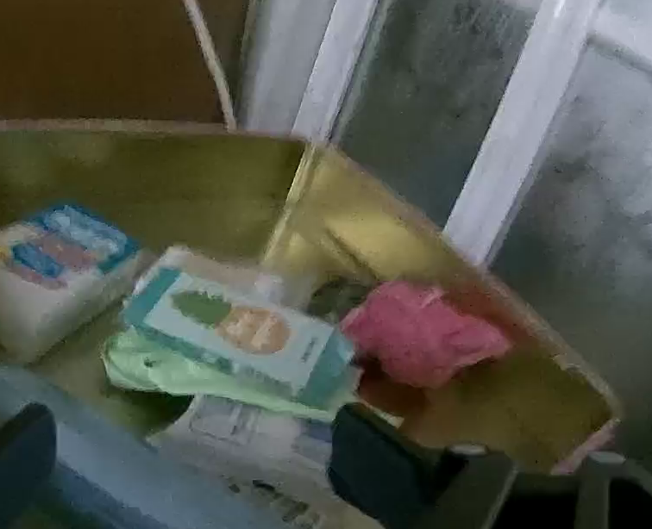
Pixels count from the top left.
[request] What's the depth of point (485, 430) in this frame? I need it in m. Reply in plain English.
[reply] It's about 0.321m away.
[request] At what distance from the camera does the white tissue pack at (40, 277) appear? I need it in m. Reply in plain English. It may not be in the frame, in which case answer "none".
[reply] 0.272m or so.
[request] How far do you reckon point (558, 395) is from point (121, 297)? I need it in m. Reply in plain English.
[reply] It's about 0.223m.
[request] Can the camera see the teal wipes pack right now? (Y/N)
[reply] Y
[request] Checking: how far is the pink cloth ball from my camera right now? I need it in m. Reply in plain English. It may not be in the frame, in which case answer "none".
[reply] The camera is 0.313m from the pink cloth ball.
